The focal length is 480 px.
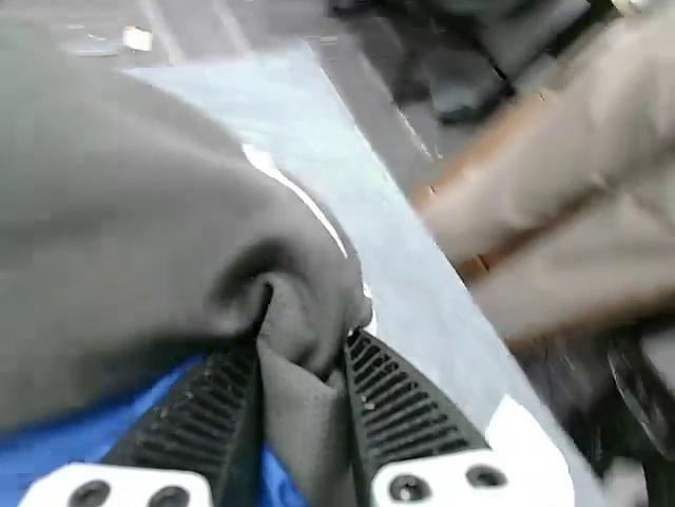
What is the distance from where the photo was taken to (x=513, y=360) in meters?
0.43

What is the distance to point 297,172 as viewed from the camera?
44.5cm

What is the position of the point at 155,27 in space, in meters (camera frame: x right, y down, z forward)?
(-0.494, -0.638, 1.408)

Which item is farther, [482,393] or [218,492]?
[482,393]

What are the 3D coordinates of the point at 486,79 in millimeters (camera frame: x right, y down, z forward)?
(621, -640, 1849)

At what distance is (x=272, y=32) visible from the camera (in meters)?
1.58

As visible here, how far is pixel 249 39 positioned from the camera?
152.2 centimetres

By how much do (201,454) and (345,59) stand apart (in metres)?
1.69

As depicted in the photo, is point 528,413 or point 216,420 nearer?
point 216,420

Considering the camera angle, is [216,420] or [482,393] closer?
[216,420]

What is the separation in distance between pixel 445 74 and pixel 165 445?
1.89 m

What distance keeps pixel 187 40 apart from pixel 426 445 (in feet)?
5.09

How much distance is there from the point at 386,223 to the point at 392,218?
10 millimetres

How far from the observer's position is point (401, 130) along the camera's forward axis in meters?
1.57

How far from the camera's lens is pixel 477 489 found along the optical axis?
0.238ft

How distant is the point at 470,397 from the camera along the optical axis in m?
0.40

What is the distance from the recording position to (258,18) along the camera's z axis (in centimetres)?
158.6

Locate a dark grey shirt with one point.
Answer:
(137, 232)
